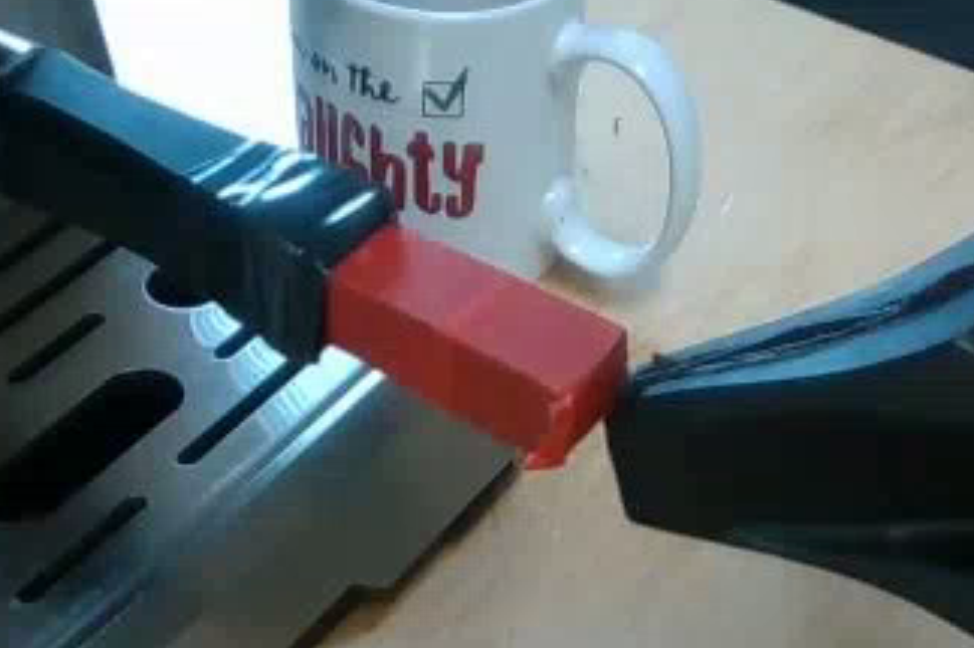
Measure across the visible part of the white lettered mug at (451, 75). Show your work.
Actual span ≈ 10.4 cm
Opposite edges: (297, 75), (679, 75)
Apparent span = 679 − 297 = 382 px
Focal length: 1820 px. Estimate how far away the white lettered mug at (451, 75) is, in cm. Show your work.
Distance = focal length × actual span / apparent span = 1820 × 10.4 / 382 = 49.5 cm
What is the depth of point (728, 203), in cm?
58.6
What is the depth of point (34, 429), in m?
0.402
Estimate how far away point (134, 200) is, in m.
0.297
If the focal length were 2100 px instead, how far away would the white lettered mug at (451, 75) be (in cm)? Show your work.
Distance = focal length × actual span / apparent span = 2100 × 10.4 / 382 = 57.2 cm
